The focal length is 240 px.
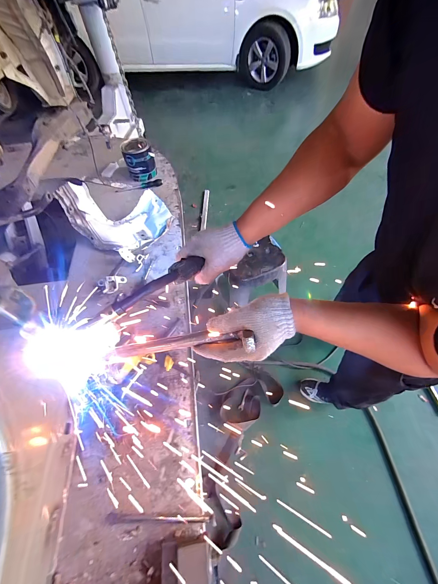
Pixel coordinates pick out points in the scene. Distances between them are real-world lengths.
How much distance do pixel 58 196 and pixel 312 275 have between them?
153.8 centimetres

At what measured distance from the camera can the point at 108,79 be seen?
1.850m

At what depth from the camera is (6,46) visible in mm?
777

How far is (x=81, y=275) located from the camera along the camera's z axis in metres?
1.035

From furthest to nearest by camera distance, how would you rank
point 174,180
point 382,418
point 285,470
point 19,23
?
point 174,180
point 382,418
point 285,470
point 19,23

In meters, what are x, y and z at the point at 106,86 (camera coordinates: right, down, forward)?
(-0.804, -1.460, 1.862)

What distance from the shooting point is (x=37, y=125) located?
937mm

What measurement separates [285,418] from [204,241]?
107.2 cm

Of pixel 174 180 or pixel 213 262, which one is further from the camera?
pixel 174 180

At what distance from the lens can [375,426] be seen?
1110 millimetres

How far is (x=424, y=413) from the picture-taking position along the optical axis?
1106 mm

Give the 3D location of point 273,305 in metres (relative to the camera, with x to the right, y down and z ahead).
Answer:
(0.075, 0.021, 0.323)

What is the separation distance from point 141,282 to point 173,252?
0.701 feet

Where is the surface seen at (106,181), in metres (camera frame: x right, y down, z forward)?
(-0.632, -0.607, 1.406)

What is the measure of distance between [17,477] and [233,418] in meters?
1.015

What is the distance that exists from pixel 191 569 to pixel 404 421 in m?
1.185

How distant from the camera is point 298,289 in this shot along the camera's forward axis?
5.429 ft

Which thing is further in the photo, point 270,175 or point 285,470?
point 270,175

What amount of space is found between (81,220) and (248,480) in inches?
54.04

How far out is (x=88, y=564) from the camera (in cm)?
51.1

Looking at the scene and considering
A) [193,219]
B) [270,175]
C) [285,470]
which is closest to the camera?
[285,470]

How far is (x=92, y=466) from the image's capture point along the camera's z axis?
0.622 metres

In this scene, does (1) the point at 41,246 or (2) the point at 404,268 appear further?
(1) the point at 41,246
